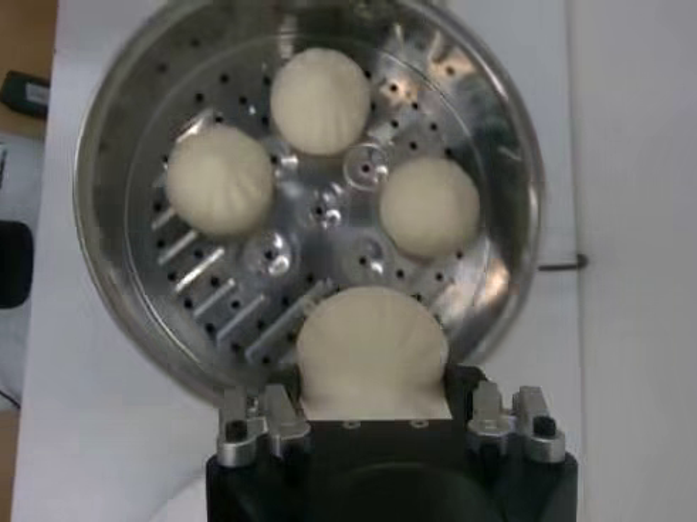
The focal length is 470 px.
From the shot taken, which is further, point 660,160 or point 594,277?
point 594,277

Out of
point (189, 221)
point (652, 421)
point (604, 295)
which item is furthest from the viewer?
point (604, 295)

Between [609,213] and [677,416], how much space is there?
0.22 m

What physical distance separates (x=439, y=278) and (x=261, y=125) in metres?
0.18

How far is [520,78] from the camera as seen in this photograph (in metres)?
0.57

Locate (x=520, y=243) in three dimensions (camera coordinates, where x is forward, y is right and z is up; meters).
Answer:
(0.315, 0.116, 0.012)

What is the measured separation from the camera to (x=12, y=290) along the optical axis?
0.88 metres

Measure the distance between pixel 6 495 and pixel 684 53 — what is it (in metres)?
1.47

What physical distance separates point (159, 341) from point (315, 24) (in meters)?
0.26

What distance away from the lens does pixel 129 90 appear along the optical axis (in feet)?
0.99

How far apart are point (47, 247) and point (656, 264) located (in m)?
0.62

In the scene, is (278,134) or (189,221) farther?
(278,134)

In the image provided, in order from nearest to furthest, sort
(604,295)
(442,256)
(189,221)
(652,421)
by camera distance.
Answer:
(189,221)
(442,256)
(652,421)
(604,295)

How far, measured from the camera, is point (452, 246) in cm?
34.0

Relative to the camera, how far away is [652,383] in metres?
0.46

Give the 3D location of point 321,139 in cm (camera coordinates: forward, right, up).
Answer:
(33.8, -1.9, 8.7)

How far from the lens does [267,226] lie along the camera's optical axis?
352mm

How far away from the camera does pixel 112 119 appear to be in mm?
296

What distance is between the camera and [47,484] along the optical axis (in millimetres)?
439

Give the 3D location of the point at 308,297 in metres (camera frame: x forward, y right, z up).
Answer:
(0.351, -0.030, -0.027)

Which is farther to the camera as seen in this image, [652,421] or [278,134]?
[652,421]

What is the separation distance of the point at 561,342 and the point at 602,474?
0.474ft

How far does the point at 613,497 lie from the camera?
0.48 metres
